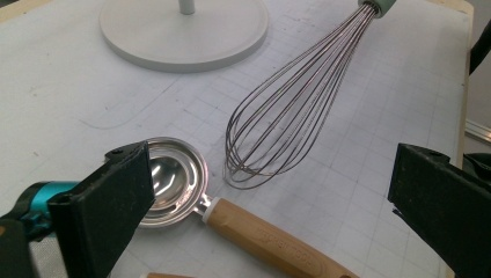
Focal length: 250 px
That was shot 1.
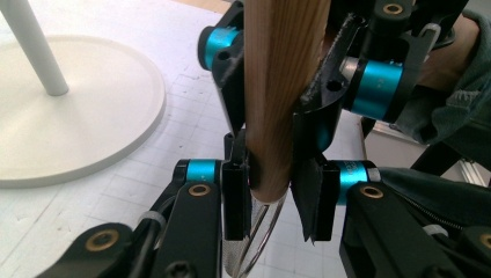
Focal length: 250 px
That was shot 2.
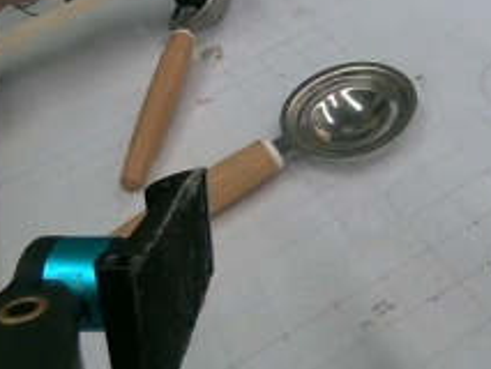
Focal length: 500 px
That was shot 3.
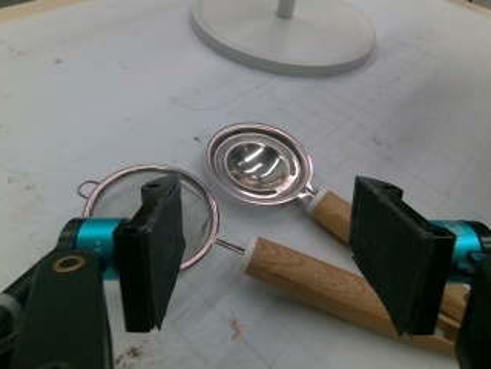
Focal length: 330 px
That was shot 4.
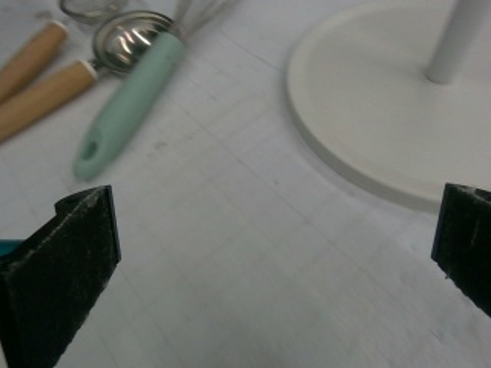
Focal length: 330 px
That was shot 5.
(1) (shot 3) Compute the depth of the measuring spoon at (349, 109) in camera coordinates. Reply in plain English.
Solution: 26.5 cm or so.
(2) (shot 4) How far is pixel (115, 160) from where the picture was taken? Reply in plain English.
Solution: About 22.5 cm from the camera.
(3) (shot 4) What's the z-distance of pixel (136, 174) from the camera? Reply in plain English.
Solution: The camera is 19.0 cm from pixel (136, 174).
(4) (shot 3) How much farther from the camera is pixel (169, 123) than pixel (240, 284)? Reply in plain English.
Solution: Just about 8.5 cm.
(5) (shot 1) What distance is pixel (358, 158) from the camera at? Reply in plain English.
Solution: Somewhere near 22.4 cm.
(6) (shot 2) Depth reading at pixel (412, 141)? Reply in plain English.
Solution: That's 128.8 cm.
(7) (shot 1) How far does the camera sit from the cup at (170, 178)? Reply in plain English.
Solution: Around 18.8 cm.
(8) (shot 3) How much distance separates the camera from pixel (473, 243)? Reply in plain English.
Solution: It's 19.9 cm away.
